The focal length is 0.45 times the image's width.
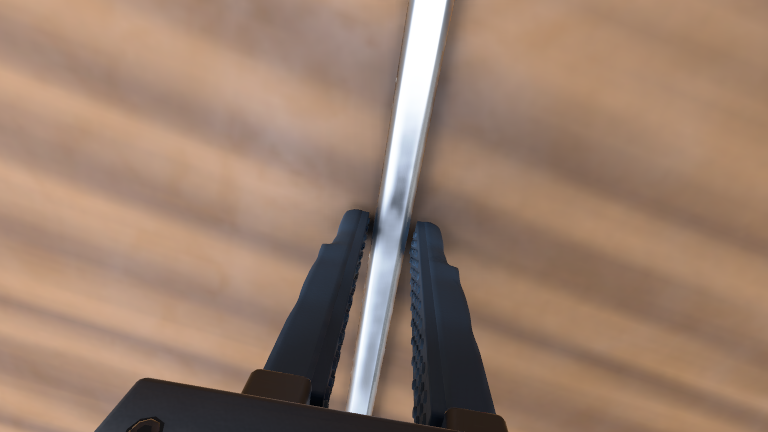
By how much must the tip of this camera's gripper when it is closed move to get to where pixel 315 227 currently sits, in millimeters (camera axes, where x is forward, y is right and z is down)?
(2, -36, -2)

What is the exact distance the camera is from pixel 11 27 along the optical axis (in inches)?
5.62

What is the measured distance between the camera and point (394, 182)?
148 mm

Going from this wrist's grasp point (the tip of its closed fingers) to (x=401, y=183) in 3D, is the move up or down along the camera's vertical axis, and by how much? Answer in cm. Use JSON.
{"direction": "up", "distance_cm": 2.1}

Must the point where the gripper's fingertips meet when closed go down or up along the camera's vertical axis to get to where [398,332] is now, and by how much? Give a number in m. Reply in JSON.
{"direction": "down", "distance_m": 0.055}

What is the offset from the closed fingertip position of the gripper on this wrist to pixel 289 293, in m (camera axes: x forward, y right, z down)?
(0.018, -0.052, 0.033)

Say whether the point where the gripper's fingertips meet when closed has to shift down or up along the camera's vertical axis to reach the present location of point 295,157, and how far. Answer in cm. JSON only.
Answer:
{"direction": "up", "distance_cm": 3.3}

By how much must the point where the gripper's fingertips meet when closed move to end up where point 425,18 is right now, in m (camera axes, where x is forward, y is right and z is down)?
(-0.044, 0.011, -0.076)

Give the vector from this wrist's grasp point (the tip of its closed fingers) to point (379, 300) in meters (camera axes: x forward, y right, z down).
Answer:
(0.004, -0.005, 0.033)

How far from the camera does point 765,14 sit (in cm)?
12.7

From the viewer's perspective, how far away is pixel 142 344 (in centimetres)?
20.6

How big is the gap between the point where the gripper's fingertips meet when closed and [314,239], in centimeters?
3.7

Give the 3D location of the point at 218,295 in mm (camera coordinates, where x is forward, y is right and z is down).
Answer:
(189, -88, 42)

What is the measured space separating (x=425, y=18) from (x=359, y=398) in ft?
0.61

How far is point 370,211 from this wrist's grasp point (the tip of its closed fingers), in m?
0.01

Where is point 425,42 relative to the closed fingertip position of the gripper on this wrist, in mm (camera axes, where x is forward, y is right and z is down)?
(-41, 12, -69)

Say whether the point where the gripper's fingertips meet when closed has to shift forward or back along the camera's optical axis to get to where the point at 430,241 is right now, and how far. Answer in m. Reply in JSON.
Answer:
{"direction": "back", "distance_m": 0.023}

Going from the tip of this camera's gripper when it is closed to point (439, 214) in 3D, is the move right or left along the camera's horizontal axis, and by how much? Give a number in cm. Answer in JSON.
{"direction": "right", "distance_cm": 2.2}
